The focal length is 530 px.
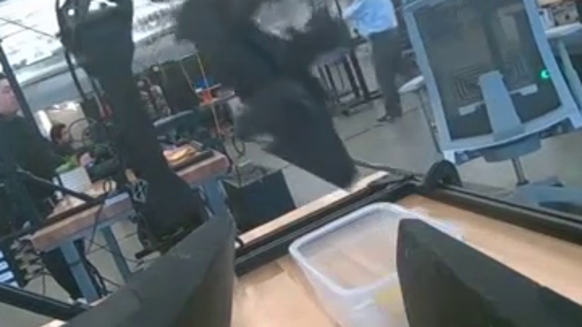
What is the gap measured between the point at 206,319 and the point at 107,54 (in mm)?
641

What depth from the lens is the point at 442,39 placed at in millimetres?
2313

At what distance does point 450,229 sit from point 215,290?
64.3 cm

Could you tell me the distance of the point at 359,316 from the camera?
1.400ft

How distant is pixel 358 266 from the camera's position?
1.995ft

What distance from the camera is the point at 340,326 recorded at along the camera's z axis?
55.5 centimetres

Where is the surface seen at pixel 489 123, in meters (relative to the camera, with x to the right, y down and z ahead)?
(0.850, -0.171, 2.272)

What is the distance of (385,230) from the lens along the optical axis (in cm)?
60.2

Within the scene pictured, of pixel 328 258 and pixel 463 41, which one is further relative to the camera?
pixel 463 41

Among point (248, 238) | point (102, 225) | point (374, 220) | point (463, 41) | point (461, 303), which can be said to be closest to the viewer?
point (461, 303)

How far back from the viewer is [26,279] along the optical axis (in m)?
1.931

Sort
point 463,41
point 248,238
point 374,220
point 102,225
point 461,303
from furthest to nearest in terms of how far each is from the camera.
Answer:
point 463,41 → point 102,225 → point 248,238 → point 374,220 → point 461,303

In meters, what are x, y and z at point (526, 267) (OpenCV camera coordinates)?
(0.235, 0.104, 0.530)

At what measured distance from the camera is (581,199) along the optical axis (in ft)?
8.128

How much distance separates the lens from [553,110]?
2.200m

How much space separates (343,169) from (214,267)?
37.1 cm

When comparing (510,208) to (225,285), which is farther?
(510,208)

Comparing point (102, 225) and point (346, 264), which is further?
point (102, 225)

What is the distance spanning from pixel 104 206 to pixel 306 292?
1.553m

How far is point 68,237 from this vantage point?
190.4 cm

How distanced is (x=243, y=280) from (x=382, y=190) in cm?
27.5

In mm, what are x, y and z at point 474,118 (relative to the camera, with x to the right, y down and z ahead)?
(793, -194, 2287)

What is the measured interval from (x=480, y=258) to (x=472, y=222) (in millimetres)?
624
